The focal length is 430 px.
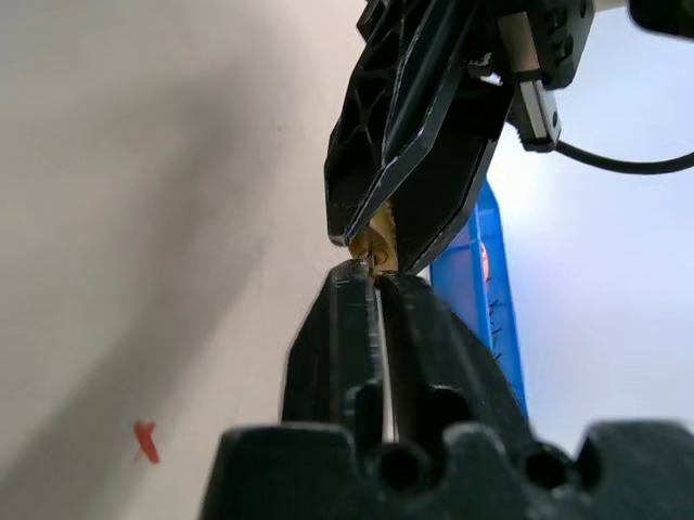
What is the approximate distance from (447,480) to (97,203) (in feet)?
0.434

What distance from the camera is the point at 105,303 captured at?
0.429 feet

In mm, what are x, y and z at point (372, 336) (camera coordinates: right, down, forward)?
(5, 12, 69)

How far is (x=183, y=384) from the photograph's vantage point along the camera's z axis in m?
0.148

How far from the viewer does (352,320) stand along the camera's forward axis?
2.85 inches

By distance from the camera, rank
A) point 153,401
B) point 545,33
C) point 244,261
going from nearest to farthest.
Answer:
point 545,33
point 153,401
point 244,261

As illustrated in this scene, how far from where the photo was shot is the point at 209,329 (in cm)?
16.5

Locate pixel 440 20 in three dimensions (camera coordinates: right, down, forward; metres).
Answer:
(0.023, -0.056, 0.099)

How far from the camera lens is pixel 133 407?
131 mm

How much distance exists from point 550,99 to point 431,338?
0.102 m

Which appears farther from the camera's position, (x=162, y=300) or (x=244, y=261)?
(x=244, y=261)

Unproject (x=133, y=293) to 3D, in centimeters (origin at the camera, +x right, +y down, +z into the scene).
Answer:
(-6.8, 1.1, 14.0)

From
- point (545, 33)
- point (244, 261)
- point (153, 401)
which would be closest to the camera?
point (545, 33)

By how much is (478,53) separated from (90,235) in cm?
12.5

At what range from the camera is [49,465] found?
0.367 feet

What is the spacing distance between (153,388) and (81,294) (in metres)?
0.037

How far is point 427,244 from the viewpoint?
12.3 cm

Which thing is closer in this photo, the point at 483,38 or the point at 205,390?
the point at 483,38

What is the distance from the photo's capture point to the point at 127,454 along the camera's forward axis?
0.416ft

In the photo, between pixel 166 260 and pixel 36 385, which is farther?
pixel 166 260

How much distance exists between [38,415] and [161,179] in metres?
0.088

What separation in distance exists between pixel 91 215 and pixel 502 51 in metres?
0.130

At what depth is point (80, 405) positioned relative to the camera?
0.393ft
